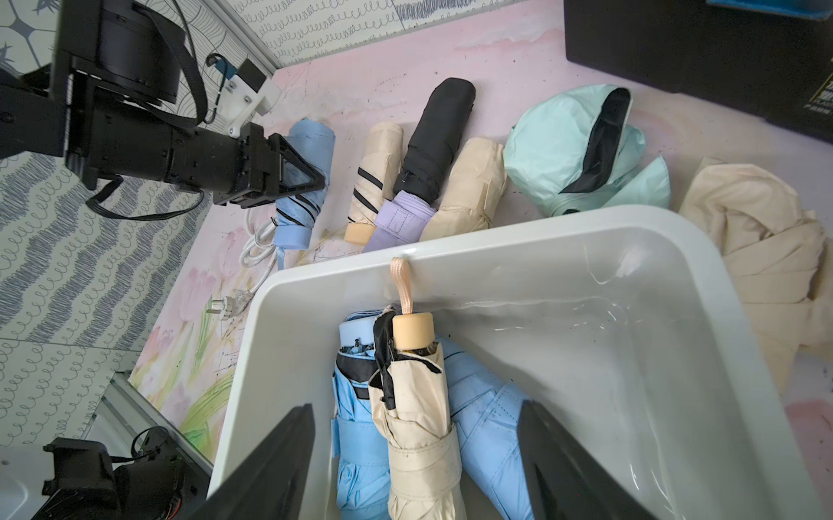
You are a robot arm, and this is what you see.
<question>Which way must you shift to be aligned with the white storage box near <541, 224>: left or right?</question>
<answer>right</answer>
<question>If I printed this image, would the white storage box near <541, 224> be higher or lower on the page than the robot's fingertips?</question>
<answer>higher</answer>
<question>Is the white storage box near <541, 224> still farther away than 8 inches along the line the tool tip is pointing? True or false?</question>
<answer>false</answer>
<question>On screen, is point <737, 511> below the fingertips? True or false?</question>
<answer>true</answer>
